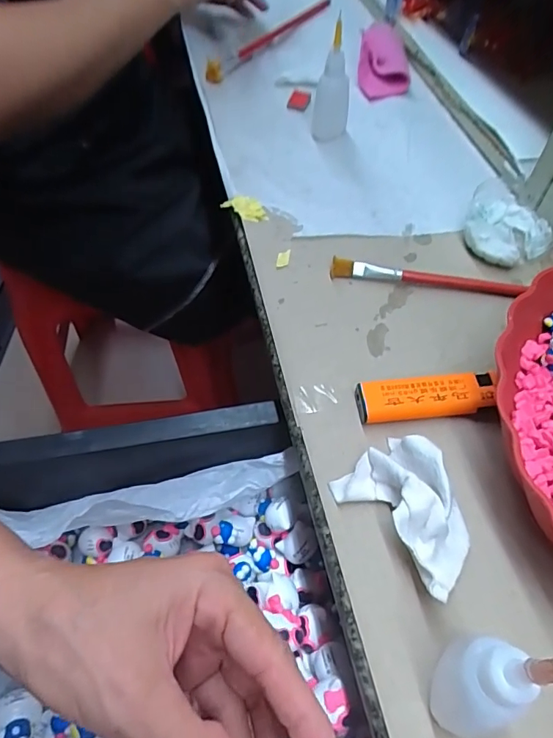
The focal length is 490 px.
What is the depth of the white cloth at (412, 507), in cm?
23.5
